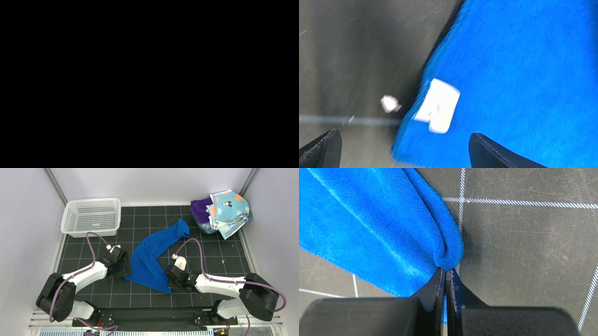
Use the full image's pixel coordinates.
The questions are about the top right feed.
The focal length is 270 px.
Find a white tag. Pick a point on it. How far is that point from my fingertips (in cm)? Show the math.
Where the fingertips would meet: at (404, 140), depth ≈ 14.9 cm
White tag: at (436, 105), depth ≈ 15.7 cm
Ahead = object depth − fingertip depth = 15.7 − 14.9 = 0.8 cm
Right of the fingertips ≈ 1.8 cm
Down from the fingertips ≈ -2.0 cm
Distance = √(ahead² + right² + down²) = √(0.8² + 1.8² + (-2.0)²) = 2.8 cm
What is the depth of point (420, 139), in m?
0.17
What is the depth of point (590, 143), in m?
0.19
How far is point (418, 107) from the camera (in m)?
0.16
